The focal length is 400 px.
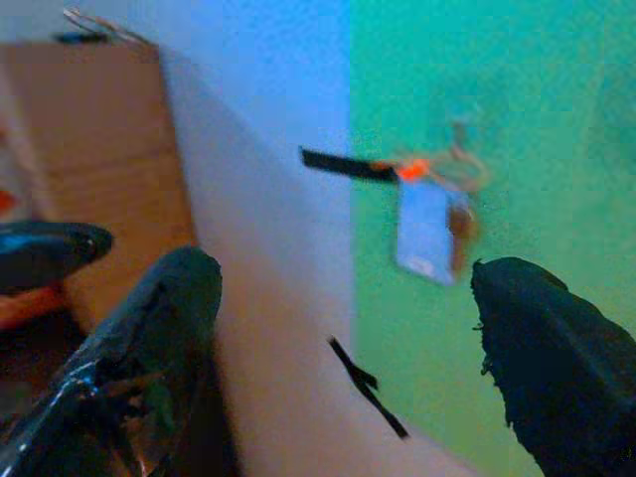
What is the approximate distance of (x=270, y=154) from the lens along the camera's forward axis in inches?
16.78

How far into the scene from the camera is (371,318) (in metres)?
0.392

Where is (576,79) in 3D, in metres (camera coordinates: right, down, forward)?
(0.142, -0.083, 0.216)

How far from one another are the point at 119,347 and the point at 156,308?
0.035 ft

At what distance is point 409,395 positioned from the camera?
0.387 meters

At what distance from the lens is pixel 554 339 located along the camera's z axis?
0.232ft

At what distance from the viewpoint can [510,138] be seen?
0.248 m

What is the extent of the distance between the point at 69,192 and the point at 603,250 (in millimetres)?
525

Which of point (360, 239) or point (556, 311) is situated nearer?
point (556, 311)

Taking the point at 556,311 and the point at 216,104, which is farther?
the point at 216,104

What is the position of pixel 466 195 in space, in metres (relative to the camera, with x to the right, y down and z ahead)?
(0.103, -0.026, 0.272)

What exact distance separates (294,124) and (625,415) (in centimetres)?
35.9

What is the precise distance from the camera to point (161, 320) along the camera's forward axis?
7.0cm

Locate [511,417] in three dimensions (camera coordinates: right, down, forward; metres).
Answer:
(0.040, 0.038, 0.081)

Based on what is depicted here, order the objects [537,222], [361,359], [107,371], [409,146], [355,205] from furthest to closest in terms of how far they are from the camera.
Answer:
[361,359]
[355,205]
[409,146]
[537,222]
[107,371]

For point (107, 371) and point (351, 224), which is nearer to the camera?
point (107, 371)

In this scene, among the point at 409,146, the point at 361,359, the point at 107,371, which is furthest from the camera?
the point at 361,359

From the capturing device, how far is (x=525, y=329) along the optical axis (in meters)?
0.078

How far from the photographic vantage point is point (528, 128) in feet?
0.785

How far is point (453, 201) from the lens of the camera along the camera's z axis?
28.0 centimetres

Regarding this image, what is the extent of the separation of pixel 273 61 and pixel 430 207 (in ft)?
0.681

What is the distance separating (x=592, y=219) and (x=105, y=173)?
504 mm

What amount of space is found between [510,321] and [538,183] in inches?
7.67
